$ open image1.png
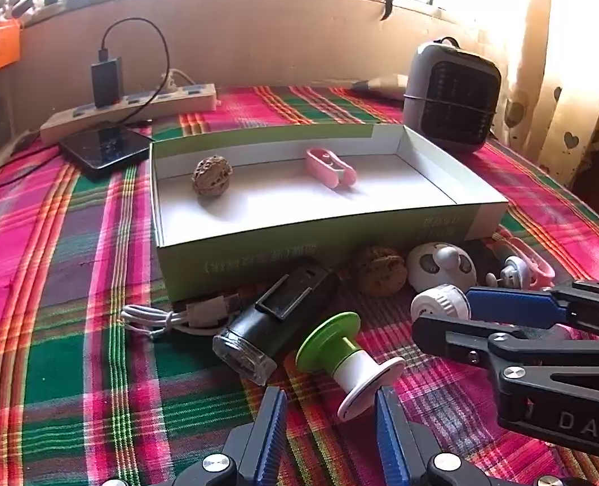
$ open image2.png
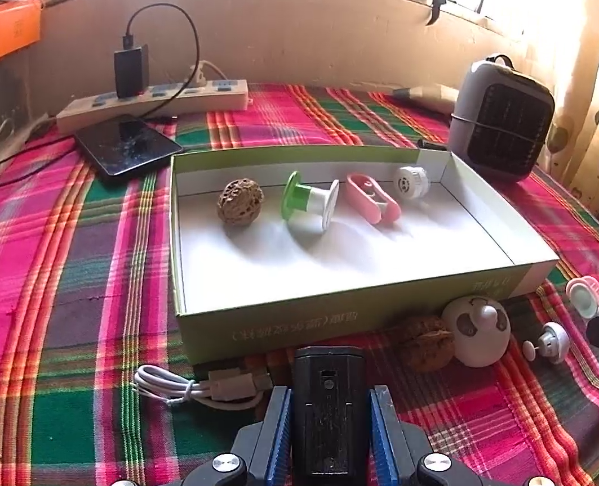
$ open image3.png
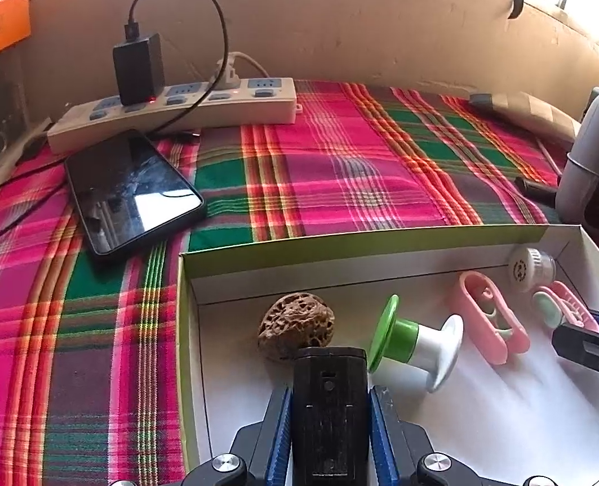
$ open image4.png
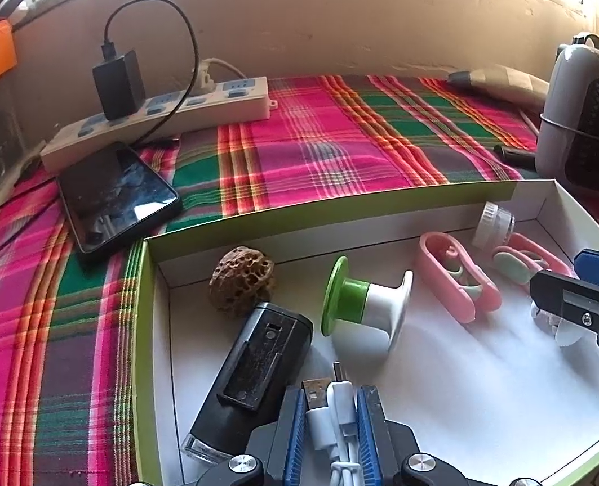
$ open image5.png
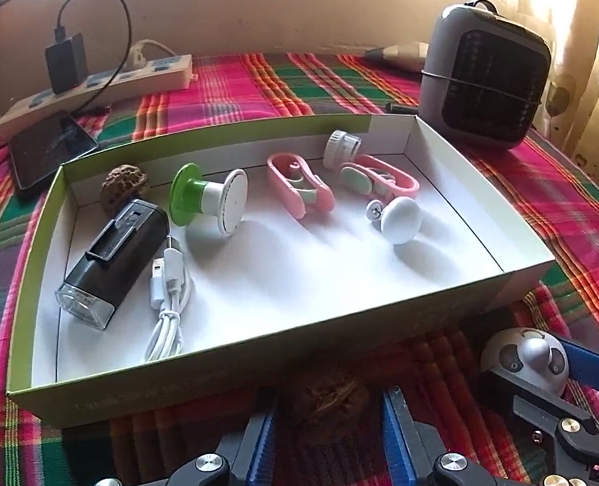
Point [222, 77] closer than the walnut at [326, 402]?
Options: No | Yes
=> No
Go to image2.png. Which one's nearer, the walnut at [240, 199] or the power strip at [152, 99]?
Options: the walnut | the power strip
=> the walnut
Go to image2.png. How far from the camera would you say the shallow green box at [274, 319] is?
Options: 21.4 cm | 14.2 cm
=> 14.2 cm
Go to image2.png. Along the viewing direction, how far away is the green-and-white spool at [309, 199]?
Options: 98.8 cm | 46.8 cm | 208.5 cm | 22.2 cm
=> 22.2 cm
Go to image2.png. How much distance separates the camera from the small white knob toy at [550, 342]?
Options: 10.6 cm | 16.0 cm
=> 16.0 cm
